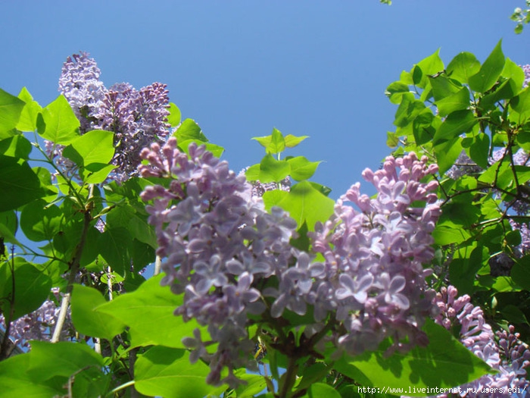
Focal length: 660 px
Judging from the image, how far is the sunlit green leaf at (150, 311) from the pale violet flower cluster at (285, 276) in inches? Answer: roughly 3 inches
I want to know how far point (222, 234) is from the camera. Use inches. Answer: Depth: 12 inches.
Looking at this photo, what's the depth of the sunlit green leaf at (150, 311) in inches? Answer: 13 inches from the camera.
